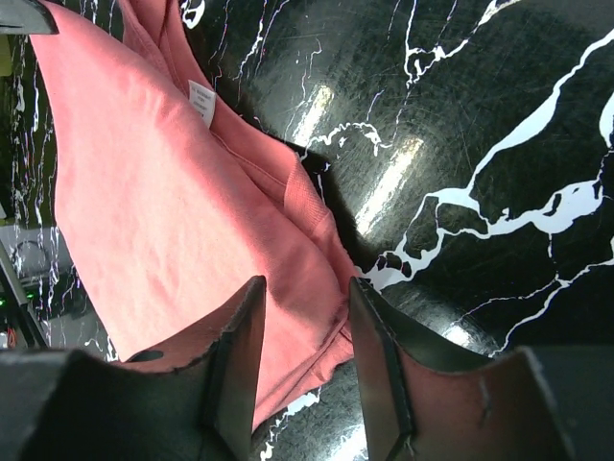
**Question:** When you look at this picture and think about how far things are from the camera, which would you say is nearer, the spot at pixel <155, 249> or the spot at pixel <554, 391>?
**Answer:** The spot at pixel <554, 391>.

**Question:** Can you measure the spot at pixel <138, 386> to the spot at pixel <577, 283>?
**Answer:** Around 12.9 centimeters.

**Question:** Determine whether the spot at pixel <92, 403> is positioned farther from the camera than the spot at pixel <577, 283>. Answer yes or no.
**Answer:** No.

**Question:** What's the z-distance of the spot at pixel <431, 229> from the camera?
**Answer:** Around 14.6 centimeters.

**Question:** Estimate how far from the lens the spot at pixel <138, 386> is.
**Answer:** Around 4.5 centimeters.

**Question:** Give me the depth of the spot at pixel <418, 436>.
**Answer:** Around 6.1 centimeters.

